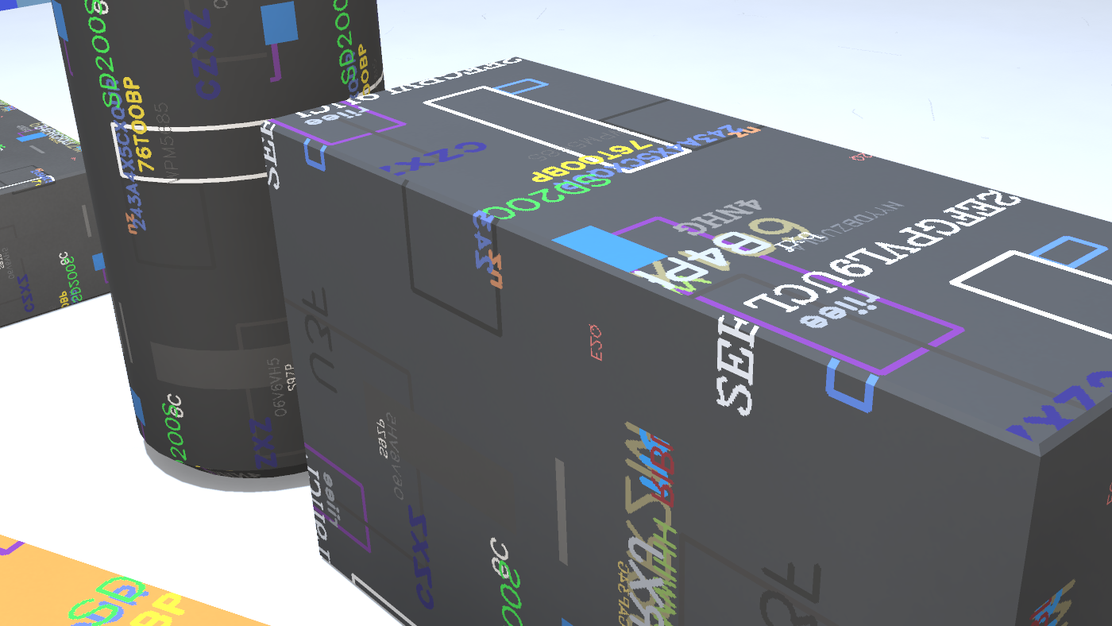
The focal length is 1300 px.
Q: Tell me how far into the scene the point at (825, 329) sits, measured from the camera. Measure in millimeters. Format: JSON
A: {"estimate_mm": 151}
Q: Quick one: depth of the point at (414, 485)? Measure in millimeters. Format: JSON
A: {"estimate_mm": 231}
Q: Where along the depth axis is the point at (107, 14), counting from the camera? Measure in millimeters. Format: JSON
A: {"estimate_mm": 252}
